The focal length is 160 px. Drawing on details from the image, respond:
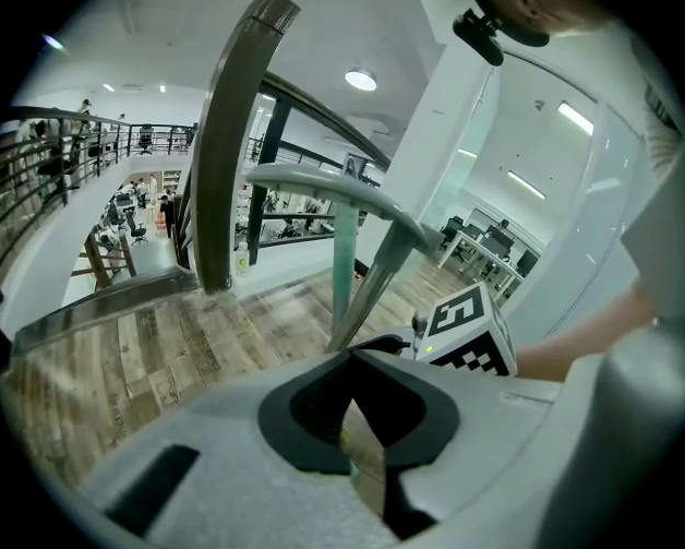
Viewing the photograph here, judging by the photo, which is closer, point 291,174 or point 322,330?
point 291,174

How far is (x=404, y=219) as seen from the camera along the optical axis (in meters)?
0.088

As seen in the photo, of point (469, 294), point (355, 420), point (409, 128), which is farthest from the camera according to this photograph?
point (409, 128)

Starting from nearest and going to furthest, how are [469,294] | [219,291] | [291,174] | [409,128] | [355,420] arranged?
1. [291,174]
2. [469,294]
3. [355,420]
4. [219,291]
5. [409,128]

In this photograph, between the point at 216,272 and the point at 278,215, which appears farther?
the point at 278,215

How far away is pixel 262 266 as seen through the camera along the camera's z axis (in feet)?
2.925

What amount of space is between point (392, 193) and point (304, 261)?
0.810m

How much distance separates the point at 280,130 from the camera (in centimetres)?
52.4

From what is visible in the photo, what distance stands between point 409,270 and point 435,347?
6.552 feet

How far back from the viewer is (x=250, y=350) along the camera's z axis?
0.606 m

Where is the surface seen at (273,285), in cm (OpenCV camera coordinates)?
(-40.7, 6.5, 92.9)

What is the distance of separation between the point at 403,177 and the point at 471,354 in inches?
49.97

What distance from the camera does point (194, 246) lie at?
57.6cm

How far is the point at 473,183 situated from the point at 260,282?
19.616ft

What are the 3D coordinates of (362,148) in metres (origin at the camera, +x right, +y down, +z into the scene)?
(0.131, -0.845, 0.940)

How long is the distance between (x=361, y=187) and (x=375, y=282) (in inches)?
2.73

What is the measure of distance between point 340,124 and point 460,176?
1312 millimetres

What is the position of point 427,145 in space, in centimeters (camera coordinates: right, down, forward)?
(58.1, -89.6, 88.3)

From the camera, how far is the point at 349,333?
0.152 metres

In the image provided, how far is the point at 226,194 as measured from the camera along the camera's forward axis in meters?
0.518

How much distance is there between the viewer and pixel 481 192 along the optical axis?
146.15 inches

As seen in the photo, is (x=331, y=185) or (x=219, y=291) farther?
(x=219, y=291)

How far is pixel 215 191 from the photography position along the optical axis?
48.0cm
